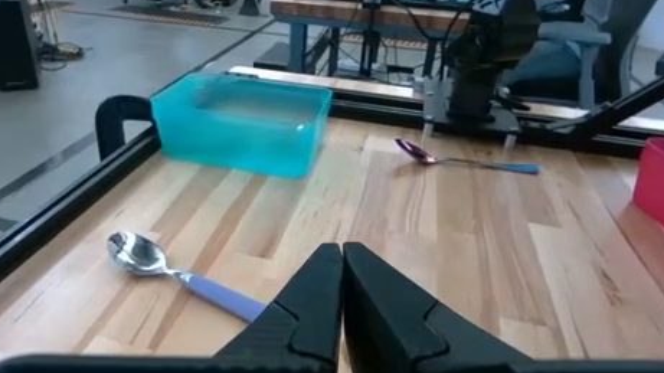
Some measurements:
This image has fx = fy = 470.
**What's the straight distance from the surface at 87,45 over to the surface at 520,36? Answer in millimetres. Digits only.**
4152

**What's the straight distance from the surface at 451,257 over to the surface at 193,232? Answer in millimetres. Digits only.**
228

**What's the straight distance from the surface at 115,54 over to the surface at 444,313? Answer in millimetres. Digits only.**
4214

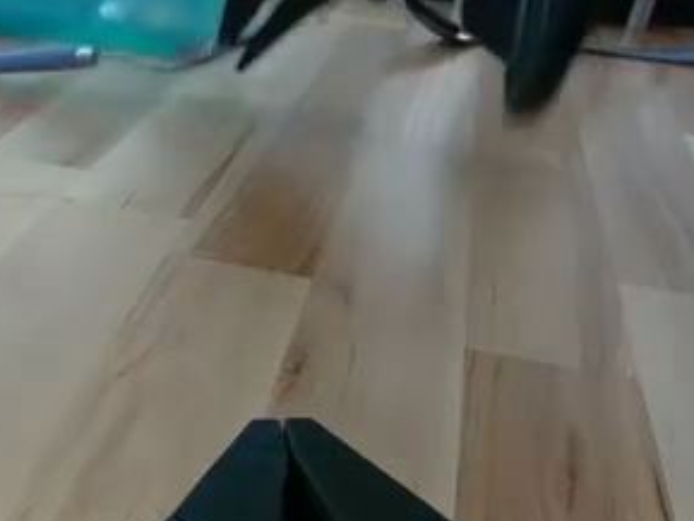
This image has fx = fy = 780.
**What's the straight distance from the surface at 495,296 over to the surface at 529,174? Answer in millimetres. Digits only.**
95

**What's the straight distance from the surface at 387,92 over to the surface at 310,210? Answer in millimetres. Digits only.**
133

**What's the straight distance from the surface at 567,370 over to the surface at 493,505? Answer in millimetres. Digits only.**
56

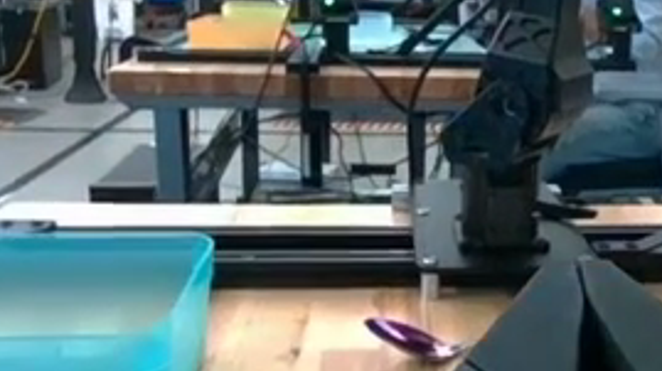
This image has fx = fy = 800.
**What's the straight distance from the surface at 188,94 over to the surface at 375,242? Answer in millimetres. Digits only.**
1011

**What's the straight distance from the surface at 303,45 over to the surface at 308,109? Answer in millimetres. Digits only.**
153

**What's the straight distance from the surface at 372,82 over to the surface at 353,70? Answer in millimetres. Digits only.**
54

